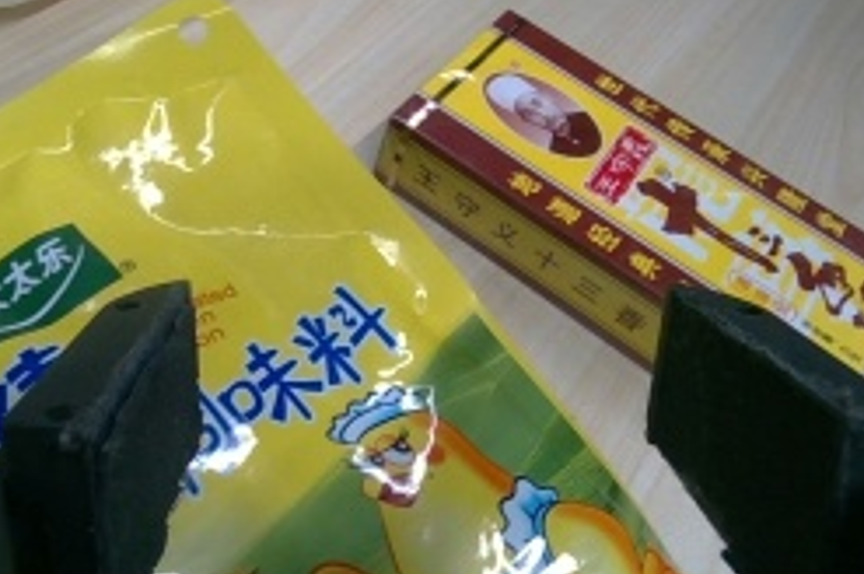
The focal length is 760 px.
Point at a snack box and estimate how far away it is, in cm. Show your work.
Location: (575, 176)
Edge pixels: (422, 88), (863, 366)
Span in the image = sqrt((863 - 422)^2 + (366 - 88)^2) = 521 px
Real span: about 11.8 cm
Distance = focal length * real span / span in the image = 760 * 11.8 / 521 = 17.2 cm
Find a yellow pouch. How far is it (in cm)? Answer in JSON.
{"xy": [414, 561], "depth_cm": 12.8}
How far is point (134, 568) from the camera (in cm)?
7.1
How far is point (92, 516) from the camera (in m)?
0.064
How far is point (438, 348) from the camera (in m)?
0.158
